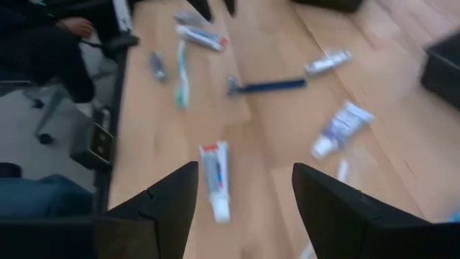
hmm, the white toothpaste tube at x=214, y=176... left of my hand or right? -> left
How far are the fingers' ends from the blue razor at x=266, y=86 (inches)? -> around 10.1 inches
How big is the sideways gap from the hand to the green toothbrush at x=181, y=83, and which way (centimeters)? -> left: 8.5 centimeters
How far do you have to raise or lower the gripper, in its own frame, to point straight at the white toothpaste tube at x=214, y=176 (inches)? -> down: 3.3 inches
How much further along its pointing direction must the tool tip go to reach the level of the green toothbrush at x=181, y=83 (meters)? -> around 0.282 meters
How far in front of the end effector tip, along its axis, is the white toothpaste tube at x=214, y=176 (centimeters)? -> around 12.9 centimeters
